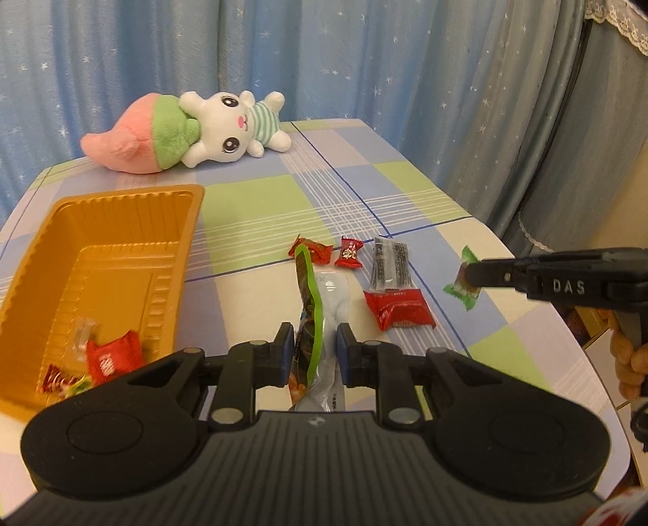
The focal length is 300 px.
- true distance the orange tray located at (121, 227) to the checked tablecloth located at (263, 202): 19.2 centimeters
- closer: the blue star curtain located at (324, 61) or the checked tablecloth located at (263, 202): the checked tablecloth
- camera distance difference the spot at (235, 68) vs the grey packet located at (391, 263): 23.1 centimeters
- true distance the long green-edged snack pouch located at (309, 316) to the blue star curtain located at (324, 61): 66.5 centimeters
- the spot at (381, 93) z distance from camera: 75.9 centimeters
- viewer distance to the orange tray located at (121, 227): 30.9 centimeters
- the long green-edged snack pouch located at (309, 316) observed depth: 13.7 centimeters
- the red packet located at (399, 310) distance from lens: 26.7 centimeters
